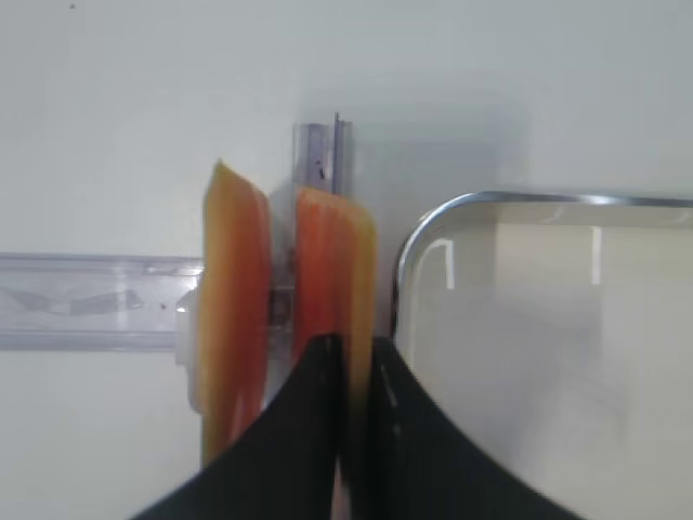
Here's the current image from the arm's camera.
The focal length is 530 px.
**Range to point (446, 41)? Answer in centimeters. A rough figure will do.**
19 centimeters

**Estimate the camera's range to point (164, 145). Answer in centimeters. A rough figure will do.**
19 centimeters

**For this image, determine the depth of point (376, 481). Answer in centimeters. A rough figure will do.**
9 centimeters

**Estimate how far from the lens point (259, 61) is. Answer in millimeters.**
190 millimeters

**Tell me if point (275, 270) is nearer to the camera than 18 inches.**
yep

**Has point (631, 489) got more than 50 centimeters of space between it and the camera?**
nope

